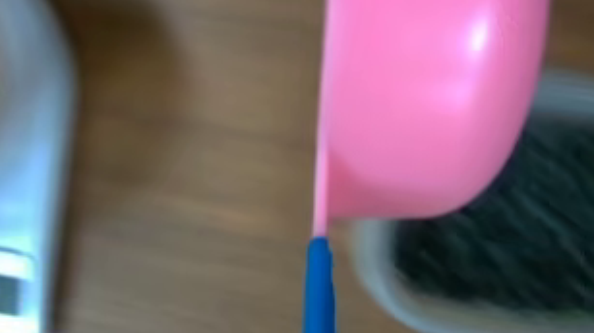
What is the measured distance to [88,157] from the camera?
1.202ft

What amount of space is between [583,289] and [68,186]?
28.4 cm

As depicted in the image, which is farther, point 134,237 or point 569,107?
point 134,237

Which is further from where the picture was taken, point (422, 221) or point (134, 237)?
point (134, 237)

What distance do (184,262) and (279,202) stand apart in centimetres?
6.5

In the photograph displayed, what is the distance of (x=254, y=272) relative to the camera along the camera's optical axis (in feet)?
1.17

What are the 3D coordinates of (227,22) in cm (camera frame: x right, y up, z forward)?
(-3.8, 7.9, 35.6)

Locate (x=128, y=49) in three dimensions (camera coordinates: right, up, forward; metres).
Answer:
(-0.094, 0.065, 0.363)

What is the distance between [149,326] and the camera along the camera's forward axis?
36.3 centimetres

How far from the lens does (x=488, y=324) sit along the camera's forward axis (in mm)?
280

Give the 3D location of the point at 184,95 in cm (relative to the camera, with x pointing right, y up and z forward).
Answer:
(-6.2, 3.9, 35.9)

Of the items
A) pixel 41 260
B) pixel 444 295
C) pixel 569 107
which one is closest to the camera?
pixel 569 107

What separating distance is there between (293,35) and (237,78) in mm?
39

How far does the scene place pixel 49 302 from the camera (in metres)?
0.37

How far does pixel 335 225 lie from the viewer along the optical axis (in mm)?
347

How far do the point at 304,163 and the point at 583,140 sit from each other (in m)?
0.14

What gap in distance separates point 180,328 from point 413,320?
0.15 m

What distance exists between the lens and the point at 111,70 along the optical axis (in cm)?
36.4

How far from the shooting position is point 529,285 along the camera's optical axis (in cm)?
29.5

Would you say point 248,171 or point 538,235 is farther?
point 248,171

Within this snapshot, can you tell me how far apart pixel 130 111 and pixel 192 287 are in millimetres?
106

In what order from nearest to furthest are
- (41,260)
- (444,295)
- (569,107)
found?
1. (569,107)
2. (444,295)
3. (41,260)

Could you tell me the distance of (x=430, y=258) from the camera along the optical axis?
0.30m
